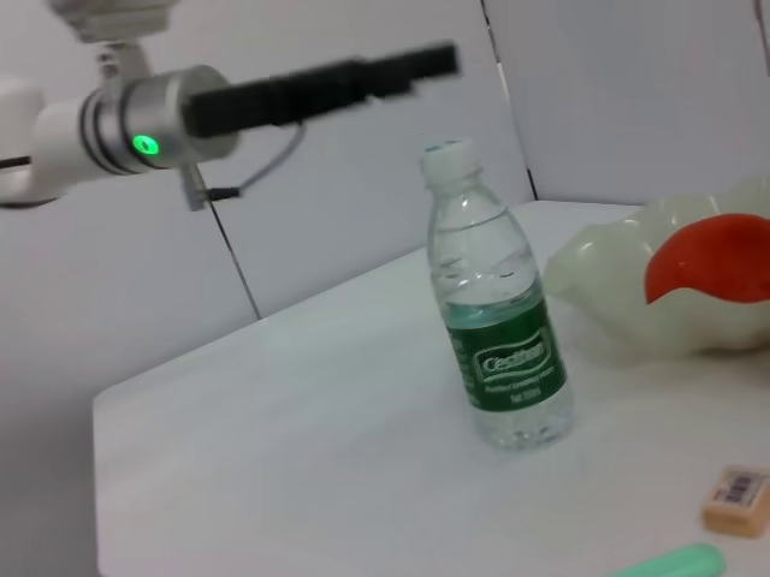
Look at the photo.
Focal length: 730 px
Prompt: width of the bottle?
Response: 0.059 metres

Prompt: What's the real length of the bottle, longest dimension?
Response: 0.176 metres

Prompt: Distance of the fruit plate near column 606, row 283 relative to the eraser near column 736, row 498?
Response: 0.256 metres

Prompt: Depth comparison between the orange and the eraser: which is farther?
Response: the orange

